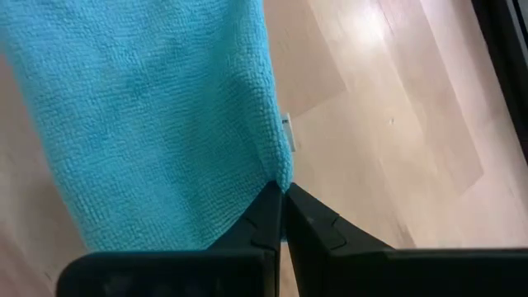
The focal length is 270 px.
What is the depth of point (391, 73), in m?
0.177
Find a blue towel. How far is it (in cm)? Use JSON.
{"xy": [143, 74], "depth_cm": 11.7}
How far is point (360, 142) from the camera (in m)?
0.166
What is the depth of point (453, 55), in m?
0.199
